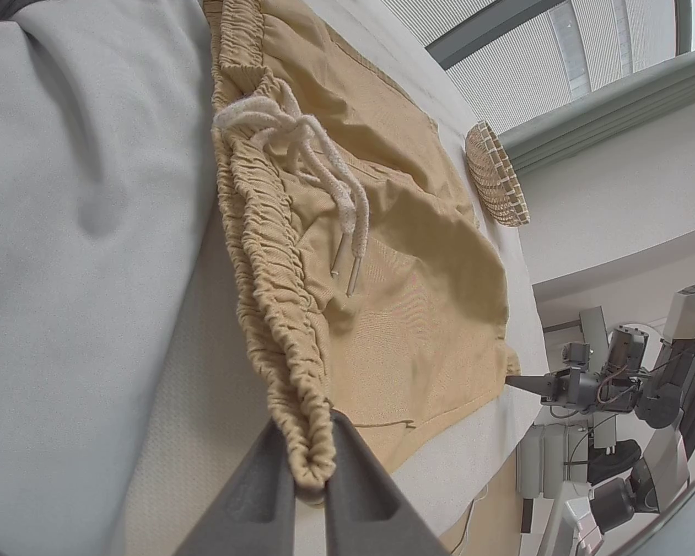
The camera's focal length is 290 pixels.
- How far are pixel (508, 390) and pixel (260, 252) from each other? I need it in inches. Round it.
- 21 inches
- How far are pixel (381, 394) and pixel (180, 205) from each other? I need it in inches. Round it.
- 7 inches
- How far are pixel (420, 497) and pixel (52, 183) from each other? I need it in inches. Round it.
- 12 inches
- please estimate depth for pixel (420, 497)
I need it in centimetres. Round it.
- 21 centimetres
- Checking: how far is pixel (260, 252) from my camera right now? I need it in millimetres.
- 92 millimetres
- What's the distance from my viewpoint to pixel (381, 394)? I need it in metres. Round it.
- 0.19 metres
